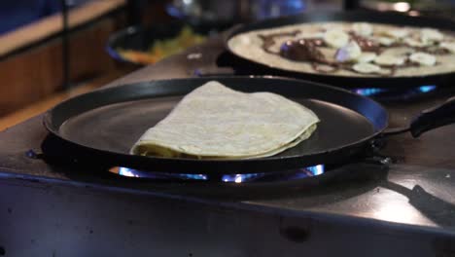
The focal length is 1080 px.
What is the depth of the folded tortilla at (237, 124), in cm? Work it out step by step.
Opposite edges: (146, 130), (315, 130)
True span ≈ 13.7 cm
Span in pixels = 315 - 146 = 169 px
Distance from the camera = focal length * true span / span in pixels = 1080 * 13.7 / 169 = 87.6 cm
